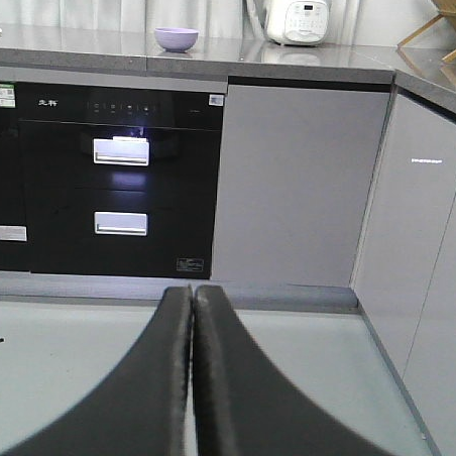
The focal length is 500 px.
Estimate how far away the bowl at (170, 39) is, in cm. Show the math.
True size ≈ 11.6 cm
Opposite edges: (155, 39), (196, 39)
Apparent size = 196 - 155 = 41 px
Depth = focal length * true size / apparent size = 500 * 11.6 / 41 = 141.5 cm
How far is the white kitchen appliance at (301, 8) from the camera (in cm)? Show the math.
True size ≈ 21.5 cm
Opposite edges: (267, 8), (329, 8)
Apparent size = 329 - 267 = 62 px
Depth = focal length * true size / apparent size = 500 * 21.5 / 62 = 173.4 cm
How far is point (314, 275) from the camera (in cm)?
165.5
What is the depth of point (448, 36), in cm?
192.7
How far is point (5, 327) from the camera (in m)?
1.538
